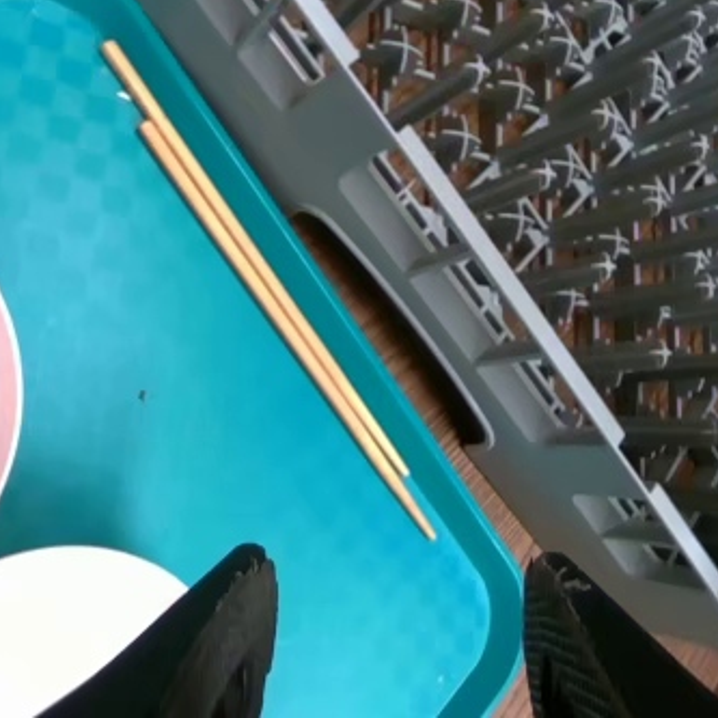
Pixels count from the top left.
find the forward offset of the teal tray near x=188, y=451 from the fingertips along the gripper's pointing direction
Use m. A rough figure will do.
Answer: 0.18 m.
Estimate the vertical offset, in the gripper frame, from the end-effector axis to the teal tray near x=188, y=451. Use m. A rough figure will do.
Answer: 0.11 m down.
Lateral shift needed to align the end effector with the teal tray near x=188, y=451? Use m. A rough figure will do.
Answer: 0.09 m left.
